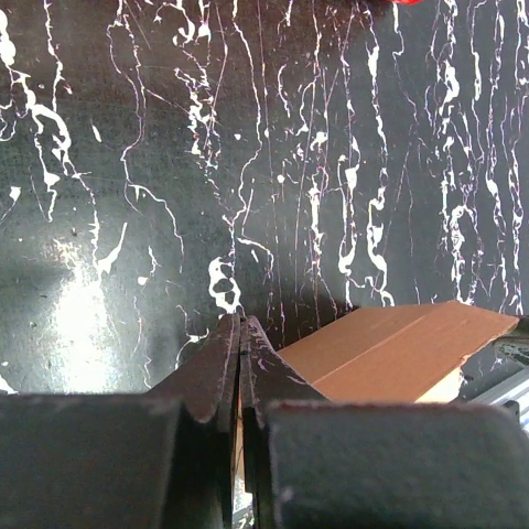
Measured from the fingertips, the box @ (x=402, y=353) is 17.4 cm away.
